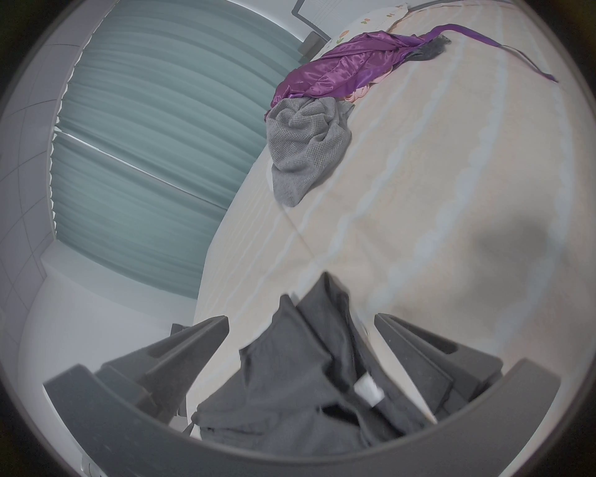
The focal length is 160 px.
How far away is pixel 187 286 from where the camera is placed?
2.047 meters

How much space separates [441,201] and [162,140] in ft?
5.742

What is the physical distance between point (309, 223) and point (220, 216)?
1586 millimetres

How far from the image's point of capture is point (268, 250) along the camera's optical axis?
11.70 inches

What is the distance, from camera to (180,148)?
108.9 cm

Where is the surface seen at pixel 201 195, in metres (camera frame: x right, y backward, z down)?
(-0.930, -1.388, -0.408)

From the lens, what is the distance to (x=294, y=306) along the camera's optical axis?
17.1 cm

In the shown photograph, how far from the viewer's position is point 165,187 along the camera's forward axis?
4.055ft

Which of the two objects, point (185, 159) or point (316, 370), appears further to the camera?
point (185, 159)

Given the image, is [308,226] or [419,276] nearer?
[419,276]

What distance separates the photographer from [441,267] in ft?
0.273

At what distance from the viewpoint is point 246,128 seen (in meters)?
1.162

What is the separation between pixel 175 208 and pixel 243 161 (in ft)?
2.795

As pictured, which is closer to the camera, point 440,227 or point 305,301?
point 440,227

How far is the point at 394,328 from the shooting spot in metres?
0.068

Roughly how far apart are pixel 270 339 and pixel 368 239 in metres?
0.169

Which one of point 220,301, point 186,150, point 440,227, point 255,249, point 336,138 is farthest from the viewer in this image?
point 186,150

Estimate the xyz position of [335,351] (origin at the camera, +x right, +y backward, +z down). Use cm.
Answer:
(3.1, -11.3, 9.2)

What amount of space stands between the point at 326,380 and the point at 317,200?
0.688 ft

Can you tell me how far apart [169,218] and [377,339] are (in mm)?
1953

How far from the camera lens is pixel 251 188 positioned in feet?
2.281

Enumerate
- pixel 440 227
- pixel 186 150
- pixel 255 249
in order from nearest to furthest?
pixel 440 227
pixel 255 249
pixel 186 150

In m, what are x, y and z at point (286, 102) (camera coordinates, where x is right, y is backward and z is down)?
(-0.019, -0.235, -0.242)
